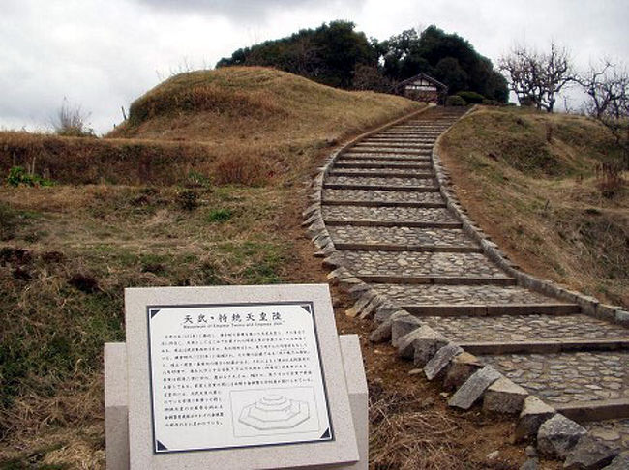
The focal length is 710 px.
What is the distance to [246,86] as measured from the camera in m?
23.8

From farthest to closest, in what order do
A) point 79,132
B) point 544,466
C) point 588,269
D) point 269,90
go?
point 269,90 > point 79,132 > point 588,269 > point 544,466

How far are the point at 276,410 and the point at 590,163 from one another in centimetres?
1997

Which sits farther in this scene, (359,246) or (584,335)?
(359,246)

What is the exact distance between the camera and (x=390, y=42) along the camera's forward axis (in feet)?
144

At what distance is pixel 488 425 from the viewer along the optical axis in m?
4.76

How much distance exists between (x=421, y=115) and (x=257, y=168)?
1376cm

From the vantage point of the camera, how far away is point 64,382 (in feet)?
19.3

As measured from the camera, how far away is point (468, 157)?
1639 centimetres

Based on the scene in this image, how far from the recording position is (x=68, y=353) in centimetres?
621

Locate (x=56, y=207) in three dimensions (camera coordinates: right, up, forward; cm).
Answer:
(-389, 42, 1068)

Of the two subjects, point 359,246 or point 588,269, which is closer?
point 359,246

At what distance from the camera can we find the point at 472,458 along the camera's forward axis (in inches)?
175

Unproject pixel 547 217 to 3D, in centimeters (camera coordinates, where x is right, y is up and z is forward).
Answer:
(423, 33, 1285)

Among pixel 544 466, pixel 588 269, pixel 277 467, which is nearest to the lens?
pixel 277 467

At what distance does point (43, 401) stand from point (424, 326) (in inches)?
125

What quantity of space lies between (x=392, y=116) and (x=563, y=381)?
19780 mm

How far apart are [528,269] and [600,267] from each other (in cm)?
325

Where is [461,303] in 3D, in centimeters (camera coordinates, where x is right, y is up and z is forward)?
(158, -74, 762)

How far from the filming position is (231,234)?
1012 centimetres

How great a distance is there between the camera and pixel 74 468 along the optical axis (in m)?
4.42

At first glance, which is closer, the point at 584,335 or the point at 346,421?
the point at 346,421

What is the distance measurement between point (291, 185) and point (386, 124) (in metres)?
10.3
